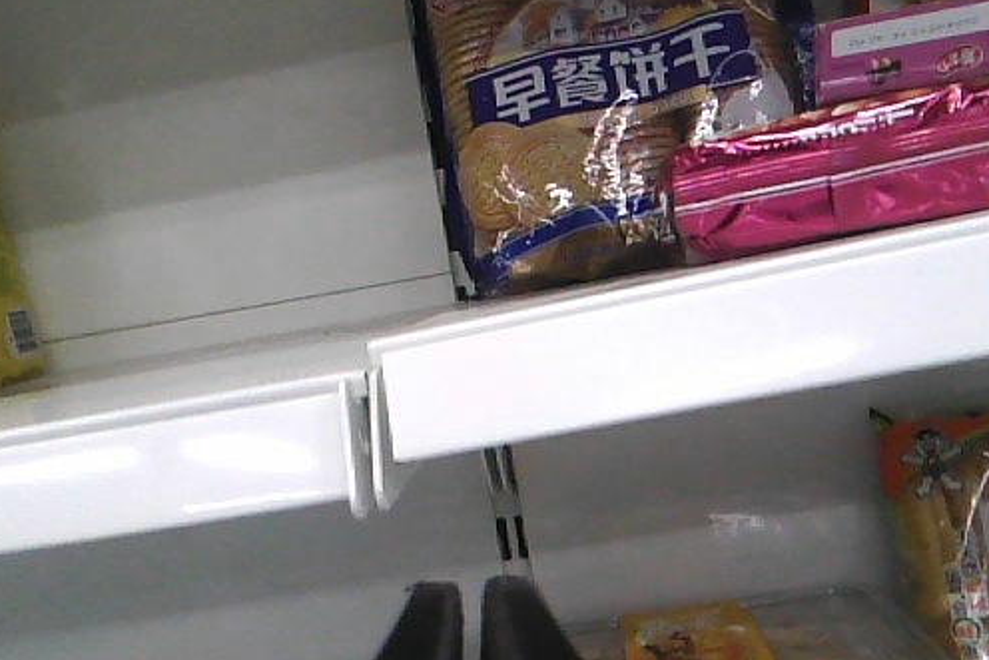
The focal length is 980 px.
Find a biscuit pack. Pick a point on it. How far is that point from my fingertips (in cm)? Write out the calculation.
Where the fingertips would meet: pixel (465, 652), depth ~ 12.0 cm
Biscuit pack: pixel (593, 112), depth ~ 48.5 cm
Ahead = object depth - fingertip depth = 48.5 - 12.0 = 36.5 cm
Right of the fingertips ~ 6.3 cm
Down from the fingertips ~ -17.5 cm
Distance = sqrt(ahead**2 + right**2 + down**2) = sqrt(36.5**2 + 6.3**2 + (-17.5)**2) = 41.0 cm
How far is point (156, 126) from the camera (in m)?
0.605
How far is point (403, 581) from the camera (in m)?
0.639
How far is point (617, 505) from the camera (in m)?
0.612
